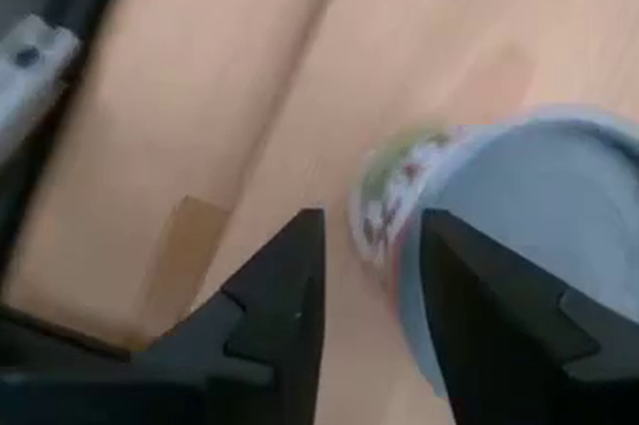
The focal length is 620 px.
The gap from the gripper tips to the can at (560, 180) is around 38 mm.
